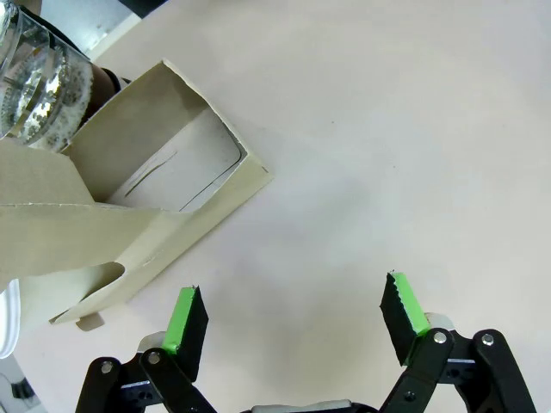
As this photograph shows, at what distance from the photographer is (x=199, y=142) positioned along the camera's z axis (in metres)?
0.254

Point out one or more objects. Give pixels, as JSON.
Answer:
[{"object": "handle", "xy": [60, 227]}]

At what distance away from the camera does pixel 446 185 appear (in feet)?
0.730

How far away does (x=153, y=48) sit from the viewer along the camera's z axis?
26.9cm

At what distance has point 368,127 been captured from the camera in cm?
23.5

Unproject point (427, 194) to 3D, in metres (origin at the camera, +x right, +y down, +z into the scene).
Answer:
(0.119, -0.013, 0.225)

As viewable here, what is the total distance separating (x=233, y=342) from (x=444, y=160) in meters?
0.227

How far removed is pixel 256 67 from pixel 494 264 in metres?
0.264

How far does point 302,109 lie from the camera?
24.3 cm

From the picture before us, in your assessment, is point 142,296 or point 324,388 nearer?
point 324,388

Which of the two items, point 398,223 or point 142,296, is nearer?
point 398,223

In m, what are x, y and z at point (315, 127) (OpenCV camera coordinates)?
(0.032, -0.066, 0.241)

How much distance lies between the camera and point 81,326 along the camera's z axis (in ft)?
0.870

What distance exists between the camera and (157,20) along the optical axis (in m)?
0.271

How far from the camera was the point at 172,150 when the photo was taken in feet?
0.845

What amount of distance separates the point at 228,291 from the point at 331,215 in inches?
4.00

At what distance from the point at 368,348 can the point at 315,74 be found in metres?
0.229
